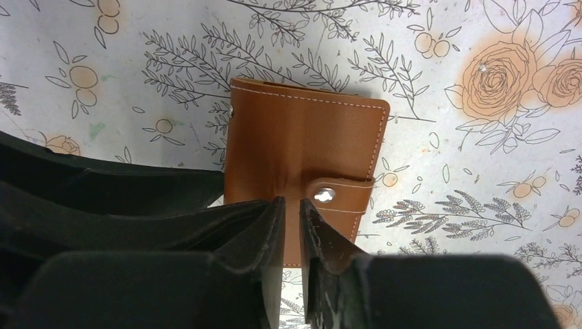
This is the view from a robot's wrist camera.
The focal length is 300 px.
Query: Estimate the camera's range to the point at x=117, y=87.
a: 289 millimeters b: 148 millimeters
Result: b
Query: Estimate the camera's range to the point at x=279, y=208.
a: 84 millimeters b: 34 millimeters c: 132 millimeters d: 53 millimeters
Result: c
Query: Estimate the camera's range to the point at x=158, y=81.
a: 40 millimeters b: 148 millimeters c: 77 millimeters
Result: b
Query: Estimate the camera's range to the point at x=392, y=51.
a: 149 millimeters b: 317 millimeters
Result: a
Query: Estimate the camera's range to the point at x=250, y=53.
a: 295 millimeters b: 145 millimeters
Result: b
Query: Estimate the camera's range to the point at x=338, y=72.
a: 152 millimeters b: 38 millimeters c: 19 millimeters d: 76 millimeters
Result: a
